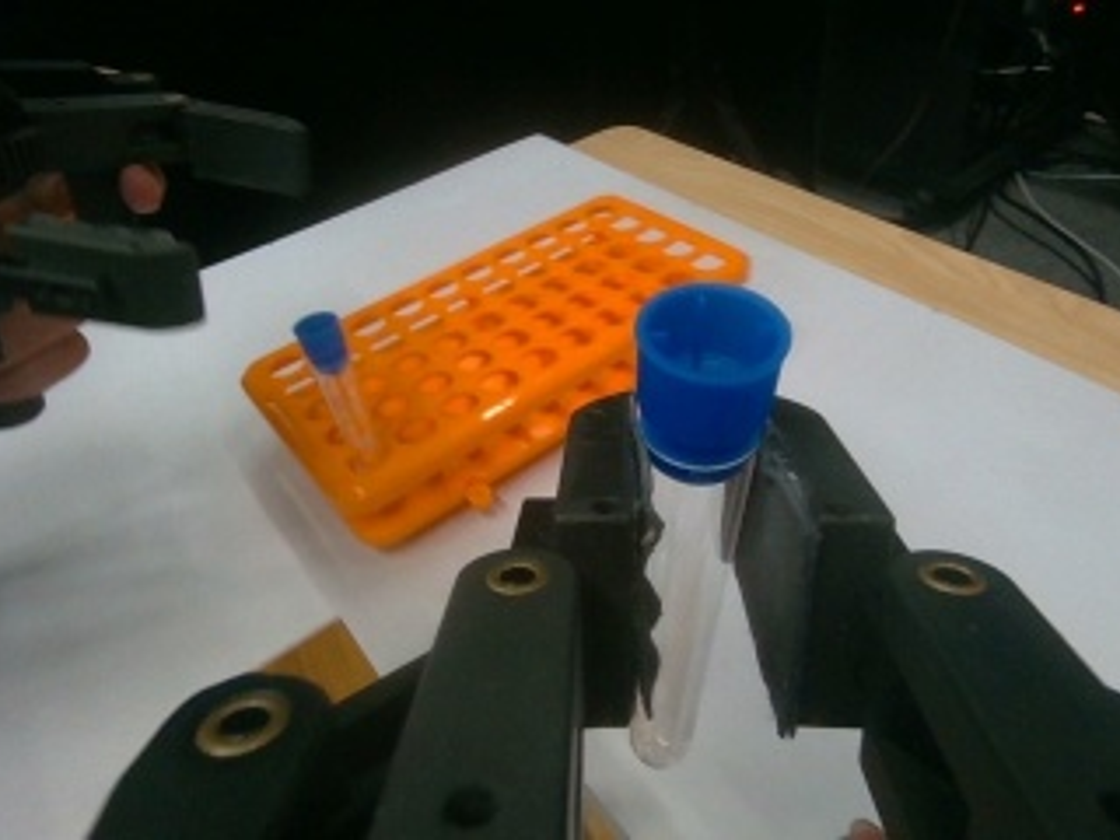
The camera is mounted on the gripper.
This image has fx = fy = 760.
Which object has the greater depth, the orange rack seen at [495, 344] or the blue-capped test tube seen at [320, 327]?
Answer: The orange rack
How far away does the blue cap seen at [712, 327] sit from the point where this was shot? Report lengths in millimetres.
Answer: 70 mm
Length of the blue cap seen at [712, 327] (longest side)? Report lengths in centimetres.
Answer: 1.9 cm
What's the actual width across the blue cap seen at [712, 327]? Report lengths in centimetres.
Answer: 1.2 cm
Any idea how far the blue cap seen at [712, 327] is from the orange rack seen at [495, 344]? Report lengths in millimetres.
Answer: 306 mm
